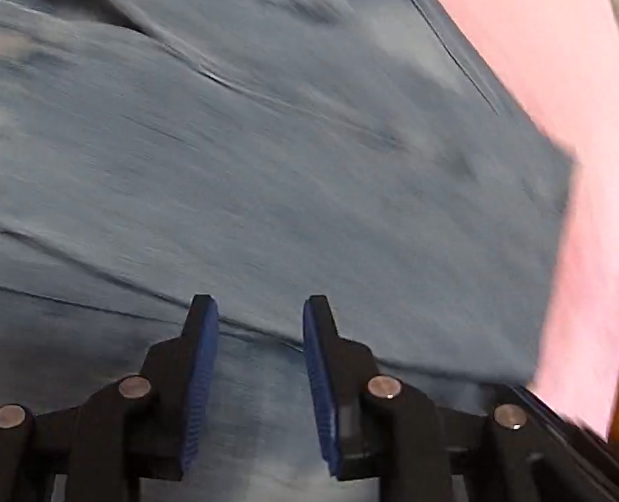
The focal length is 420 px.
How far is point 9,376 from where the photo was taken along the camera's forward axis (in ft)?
0.531

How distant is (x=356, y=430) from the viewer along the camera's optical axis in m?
0.080

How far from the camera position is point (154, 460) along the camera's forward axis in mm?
68

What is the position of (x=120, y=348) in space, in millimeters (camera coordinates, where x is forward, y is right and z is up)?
(189, -92, -51)

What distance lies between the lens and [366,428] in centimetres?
8.0

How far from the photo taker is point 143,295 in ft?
0.632

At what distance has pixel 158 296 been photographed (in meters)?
0.195

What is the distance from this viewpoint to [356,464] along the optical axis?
2.99 inches

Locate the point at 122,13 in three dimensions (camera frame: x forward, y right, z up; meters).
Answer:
(0.184, -0.100, 0.128)

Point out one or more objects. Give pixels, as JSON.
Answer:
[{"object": "denim shirt", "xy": [154, 154]}]

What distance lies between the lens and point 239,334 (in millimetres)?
216
